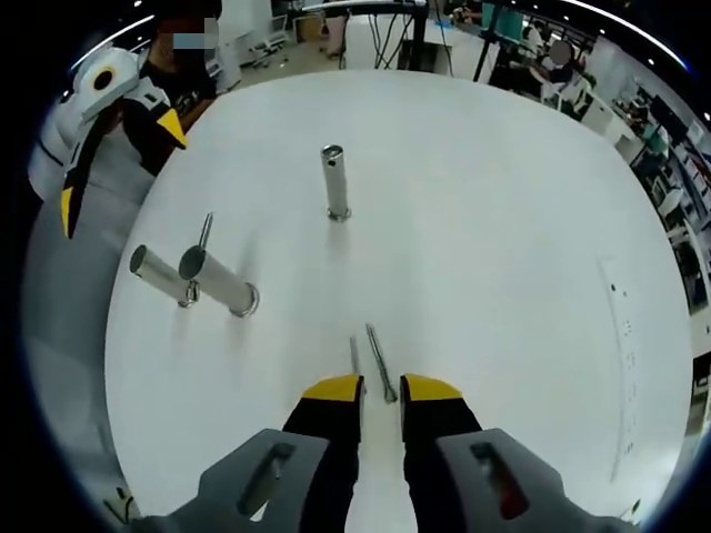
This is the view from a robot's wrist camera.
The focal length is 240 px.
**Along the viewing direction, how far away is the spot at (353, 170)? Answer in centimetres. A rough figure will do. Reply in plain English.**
The picture puts the spot at (353, 170) at a depth of 20 centimeters.

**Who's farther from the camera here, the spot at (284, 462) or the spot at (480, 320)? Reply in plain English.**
As for the spot at (284, 462) and the spot at (480, 320), the farther away is the spot at (480, 320).

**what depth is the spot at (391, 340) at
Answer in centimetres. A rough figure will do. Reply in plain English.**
The estimated depth of the spot at (391, 340) from the camera is 14 centimeters.

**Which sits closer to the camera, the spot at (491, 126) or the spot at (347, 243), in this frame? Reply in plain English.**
For the spot at (491, 126) versus the spot at (347, 243), closer to the camera is the spot at (347, 243).

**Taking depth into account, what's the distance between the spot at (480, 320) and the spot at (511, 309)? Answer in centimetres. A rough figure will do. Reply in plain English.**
The actual distance between the spot at (480, 320) and the spot at (511, 309) is close to 3 centimeters.

